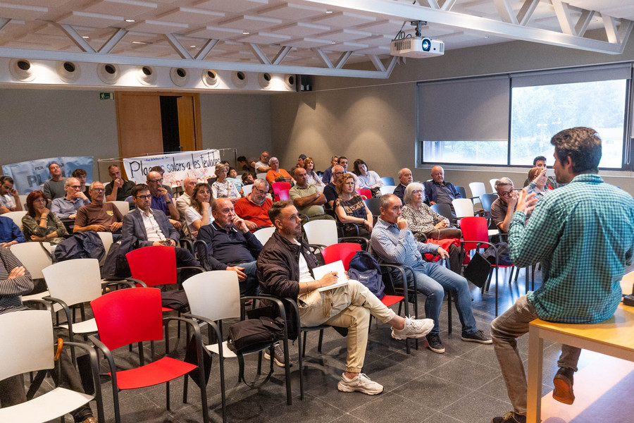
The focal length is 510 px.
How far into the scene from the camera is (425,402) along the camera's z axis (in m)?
3.21

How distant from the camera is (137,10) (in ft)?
21.7

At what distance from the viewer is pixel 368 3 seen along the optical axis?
4809 mm

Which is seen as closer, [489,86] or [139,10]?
[139,10]

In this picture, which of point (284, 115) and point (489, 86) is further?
point (284, 115)

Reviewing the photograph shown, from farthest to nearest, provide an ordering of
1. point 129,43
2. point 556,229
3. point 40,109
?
1. point 40,109
2. point 129,43
3. point 556,229

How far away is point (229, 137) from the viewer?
13586 millimetres

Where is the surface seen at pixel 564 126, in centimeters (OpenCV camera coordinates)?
(429, -147, 887)

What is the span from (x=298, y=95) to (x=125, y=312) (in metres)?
11.1

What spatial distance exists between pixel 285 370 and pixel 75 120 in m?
9.92

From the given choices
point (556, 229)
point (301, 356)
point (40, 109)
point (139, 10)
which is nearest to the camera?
point (556, 229)

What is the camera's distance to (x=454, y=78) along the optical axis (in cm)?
1013

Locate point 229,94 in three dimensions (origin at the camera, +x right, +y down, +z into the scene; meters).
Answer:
(-2.31, -3.09, 13.48)

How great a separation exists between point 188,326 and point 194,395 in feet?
1.80

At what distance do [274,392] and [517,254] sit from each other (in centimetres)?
190

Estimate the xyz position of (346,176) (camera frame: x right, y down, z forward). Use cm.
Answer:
(34, -40, 587)

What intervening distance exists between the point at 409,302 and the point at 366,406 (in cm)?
158

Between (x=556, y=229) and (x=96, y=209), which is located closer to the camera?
(x=556, y=229)

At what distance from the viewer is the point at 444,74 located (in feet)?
33.8

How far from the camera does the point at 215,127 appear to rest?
13.3m

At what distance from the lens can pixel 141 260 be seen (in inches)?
164

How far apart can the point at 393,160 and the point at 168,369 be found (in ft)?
30.3

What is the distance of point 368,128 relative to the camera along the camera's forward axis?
11891mm
